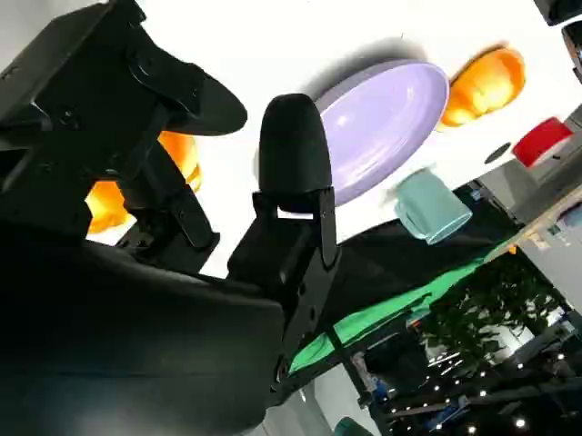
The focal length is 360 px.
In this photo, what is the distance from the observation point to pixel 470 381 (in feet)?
15.639

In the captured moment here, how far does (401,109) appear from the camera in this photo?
35.1 centimetres

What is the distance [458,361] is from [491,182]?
3.277m

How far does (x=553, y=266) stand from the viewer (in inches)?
92.05

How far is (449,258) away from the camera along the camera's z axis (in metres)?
1.058

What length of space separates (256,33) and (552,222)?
2513 mm

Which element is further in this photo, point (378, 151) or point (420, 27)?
point (378, 151)

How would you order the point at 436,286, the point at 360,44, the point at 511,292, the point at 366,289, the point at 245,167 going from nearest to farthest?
the point at 360,44, the point at 245,167, the point at 366,289, the point at 436,286, the point at 511,292

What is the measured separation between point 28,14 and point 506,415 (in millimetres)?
5943

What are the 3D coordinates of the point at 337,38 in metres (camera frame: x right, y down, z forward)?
(0.032, -0.126, 0.242)

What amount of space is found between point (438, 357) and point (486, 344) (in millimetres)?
578

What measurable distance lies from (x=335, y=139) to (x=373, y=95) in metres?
0.054

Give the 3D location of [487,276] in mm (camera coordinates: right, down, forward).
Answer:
(2265, 637, 4082)

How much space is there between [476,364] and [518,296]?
3.574 ft

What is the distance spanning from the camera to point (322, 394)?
5.701 feet

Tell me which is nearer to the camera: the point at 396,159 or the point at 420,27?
the point at 420,27

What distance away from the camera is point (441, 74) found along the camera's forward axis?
299 millimetres

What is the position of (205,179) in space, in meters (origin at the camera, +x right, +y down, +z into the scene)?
(-0.071, -0.035, 0.295)

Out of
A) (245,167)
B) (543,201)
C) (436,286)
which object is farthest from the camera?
(543,201)

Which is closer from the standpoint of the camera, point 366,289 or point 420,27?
point 420,27

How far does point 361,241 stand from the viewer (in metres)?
0.971

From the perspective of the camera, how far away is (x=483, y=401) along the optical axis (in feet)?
15.489

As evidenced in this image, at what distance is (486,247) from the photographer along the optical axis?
1100 millimetres
